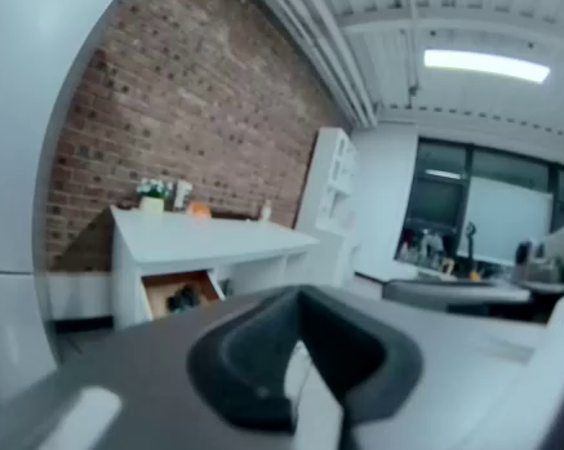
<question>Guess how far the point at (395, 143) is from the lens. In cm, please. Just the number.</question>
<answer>259</answer>
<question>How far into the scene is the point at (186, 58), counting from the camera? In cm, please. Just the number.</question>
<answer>80</answer>
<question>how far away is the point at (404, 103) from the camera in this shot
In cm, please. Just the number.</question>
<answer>230</answer>
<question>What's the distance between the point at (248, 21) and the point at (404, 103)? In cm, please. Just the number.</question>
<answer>262</answer>
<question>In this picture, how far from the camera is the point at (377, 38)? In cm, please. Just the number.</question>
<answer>130</answer>
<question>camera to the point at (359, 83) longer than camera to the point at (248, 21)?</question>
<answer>Yes</answer>
